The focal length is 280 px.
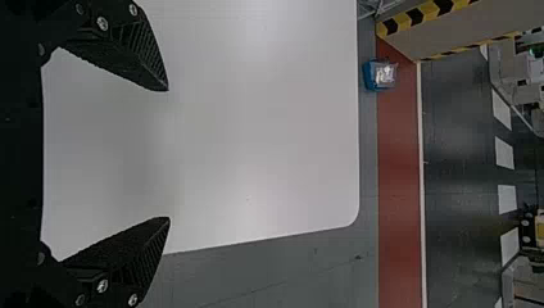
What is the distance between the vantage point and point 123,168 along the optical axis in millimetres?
241

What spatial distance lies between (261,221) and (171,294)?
93.5 cm

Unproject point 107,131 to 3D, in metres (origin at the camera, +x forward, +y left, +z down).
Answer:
(0.234, 0.143, -0.018)

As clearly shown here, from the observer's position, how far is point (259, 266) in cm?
134.8

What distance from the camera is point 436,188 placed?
3.02 m

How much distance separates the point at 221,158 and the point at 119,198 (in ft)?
0.35

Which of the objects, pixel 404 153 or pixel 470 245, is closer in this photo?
pixel 404 153

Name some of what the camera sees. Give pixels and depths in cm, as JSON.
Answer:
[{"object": "blue container", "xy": [371, 76], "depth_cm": 202.9}]

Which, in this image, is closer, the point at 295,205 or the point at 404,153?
the point at 295,205

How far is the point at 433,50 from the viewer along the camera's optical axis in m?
2.49

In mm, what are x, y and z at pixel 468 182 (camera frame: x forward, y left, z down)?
(3881, -2709, 422)

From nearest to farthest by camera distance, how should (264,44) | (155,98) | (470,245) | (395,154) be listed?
(155,98) < (264,44) < (395,154) < (470,245)

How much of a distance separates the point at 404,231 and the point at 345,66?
2.33 meters

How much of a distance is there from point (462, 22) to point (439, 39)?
251 millimetres

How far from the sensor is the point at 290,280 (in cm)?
147.5

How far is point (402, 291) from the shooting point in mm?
2316

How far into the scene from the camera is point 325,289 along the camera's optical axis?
5.418 ft

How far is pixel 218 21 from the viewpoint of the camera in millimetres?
314
